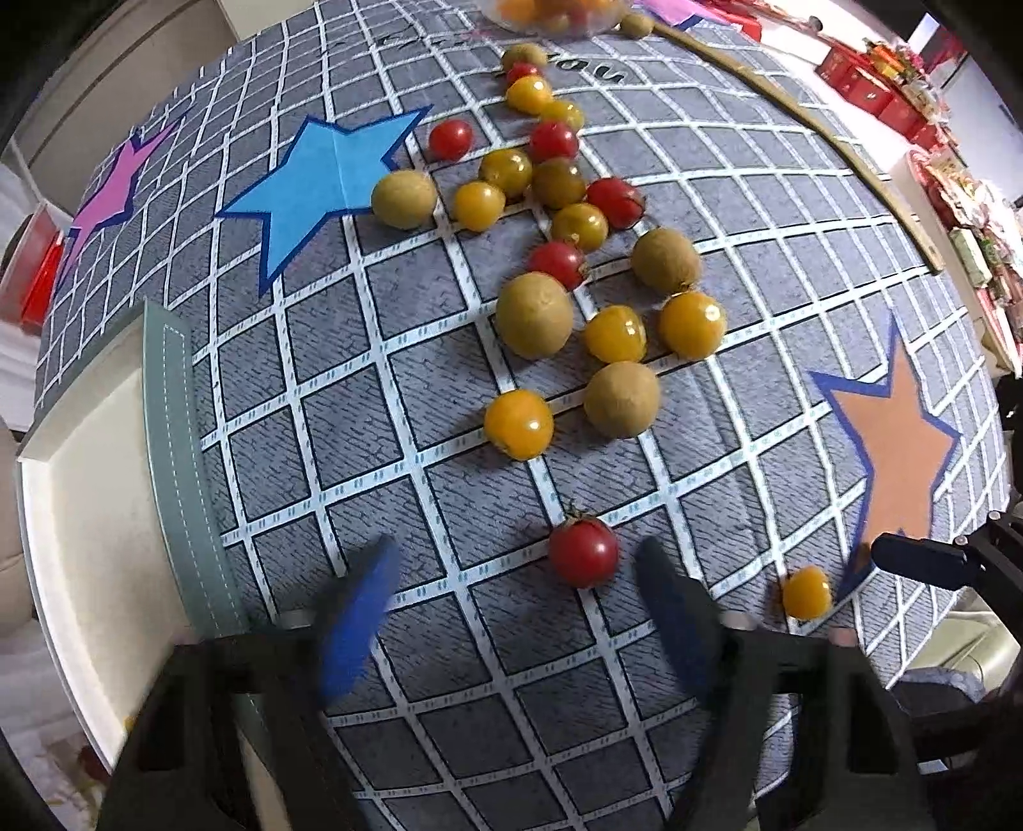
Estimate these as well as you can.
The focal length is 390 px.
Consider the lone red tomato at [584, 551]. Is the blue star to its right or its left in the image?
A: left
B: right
A
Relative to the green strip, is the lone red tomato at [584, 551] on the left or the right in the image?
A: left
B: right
B
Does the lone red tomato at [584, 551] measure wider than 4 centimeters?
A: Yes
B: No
B
